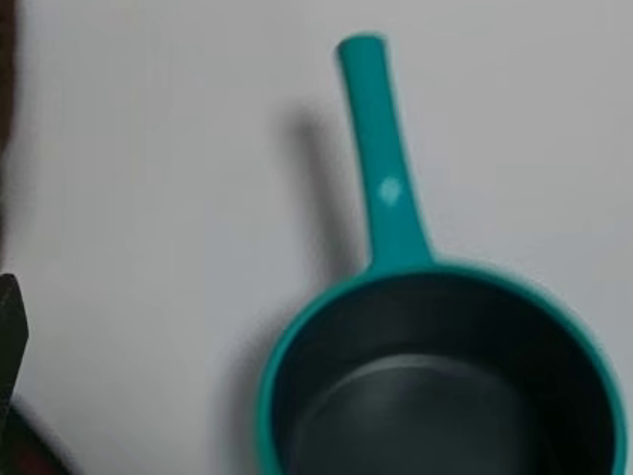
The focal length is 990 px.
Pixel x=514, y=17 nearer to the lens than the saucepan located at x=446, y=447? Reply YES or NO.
NO
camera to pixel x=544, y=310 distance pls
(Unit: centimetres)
33.0
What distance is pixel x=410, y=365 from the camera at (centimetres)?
36.9
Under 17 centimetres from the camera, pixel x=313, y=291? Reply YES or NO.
NO
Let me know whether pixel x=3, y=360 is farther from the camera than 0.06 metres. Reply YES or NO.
YES
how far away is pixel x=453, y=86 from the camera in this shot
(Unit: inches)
18.2
